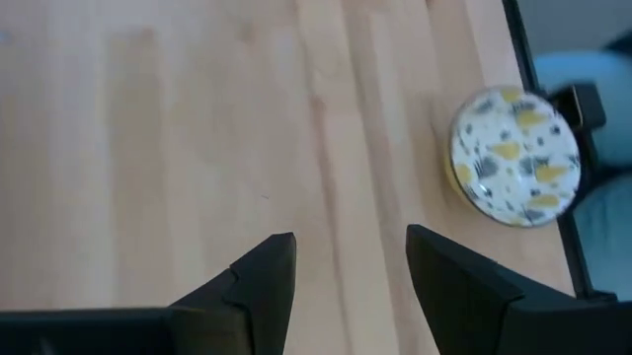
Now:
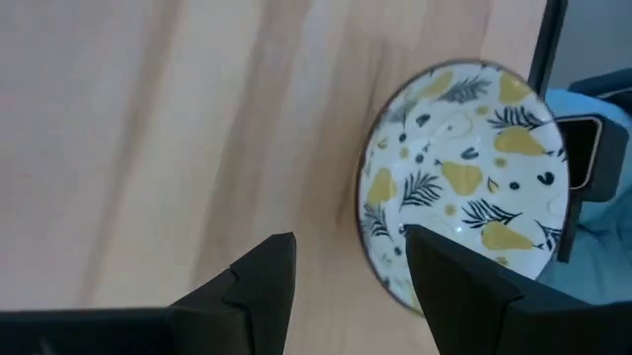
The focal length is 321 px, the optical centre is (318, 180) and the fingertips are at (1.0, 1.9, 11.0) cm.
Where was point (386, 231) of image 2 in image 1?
[477, 196]
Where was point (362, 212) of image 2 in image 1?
[465, 189]
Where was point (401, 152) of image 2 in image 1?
[465, 151]
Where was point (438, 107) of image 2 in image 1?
[475, 120]
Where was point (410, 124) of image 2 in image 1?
[463, 134]
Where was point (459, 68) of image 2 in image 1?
[477, 99]
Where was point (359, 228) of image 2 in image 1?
[468, 198]
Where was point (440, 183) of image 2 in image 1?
[496, 158]
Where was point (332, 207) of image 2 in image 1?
[440, 197]
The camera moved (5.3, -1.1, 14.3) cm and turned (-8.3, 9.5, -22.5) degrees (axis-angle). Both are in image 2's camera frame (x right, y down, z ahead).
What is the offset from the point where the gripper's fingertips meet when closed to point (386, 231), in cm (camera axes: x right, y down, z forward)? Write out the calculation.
Match in image 1: (477, 196)
Lens distortion: small
Corrected for the turn = (477, 196) rotated by (8.3, -9.5, 22.5) degrees = (407, 197)
Disparity in y = 197 - 231 = -34 px
Pixels from centre = 197 - 180 = 17 px
Depth = (focal length · move down - pixels from centre · move ahead) / disparity = (321 · (-1.1) - 17 · 14.3) / (-34) = (-353.1 - 243.1) / (-34) = -596.2 / (-34) = 17.5 cm
Right of the camera = (x - centre x) · depth / focal length = (386 - 318) · 17.5 / 321 = 3.7 cm
Down from the camera = (y - centre y) · depth / focal length = (231 - 180) · 17.5 / 321 = 2.8 cm
Offset = (right, down, depth) - fingertips = (3.7, 2.8, 17.5) - (1.0, 1.9, 11.0) = (2.7, 0.9, 6.5) cm
Between the fingers? no
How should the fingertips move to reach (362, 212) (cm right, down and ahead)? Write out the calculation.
Match in image 1: (465, 189)
Lens distortion: small, but there's too little parallax to triangulate reliably
Depth by eye ≈ 12.8 cm
Right of the camera = (x - centre x) · depth / focal length = (362 - 318) · 12.8 / 321 = 1.8 cm
Down from the camera = (y - centre y) · depth / focal length = (212 - 180) · 12.8 / 321 = 1.3 cm
Offset = (right, down, depth) - fingertips = (1.8, 1.3, 12.8) - (1.0, 1.9, 11.0) = (0.8, -0.6, 1.8) cm
Between the fingers? no
